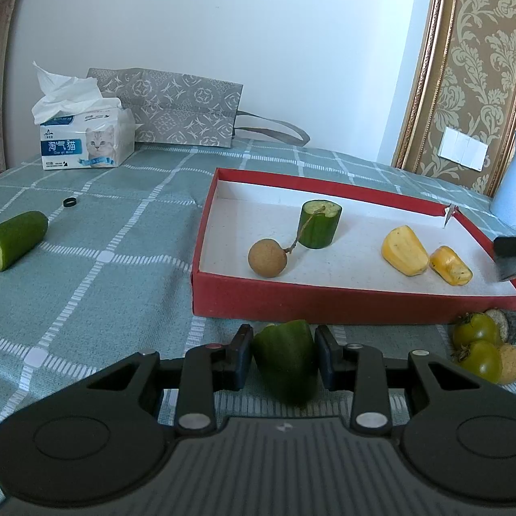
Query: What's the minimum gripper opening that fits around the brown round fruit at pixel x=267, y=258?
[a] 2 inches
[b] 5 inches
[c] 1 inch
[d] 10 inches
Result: c
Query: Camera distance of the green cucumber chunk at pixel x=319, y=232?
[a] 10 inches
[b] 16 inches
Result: a
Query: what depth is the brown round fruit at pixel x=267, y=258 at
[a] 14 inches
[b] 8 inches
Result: b
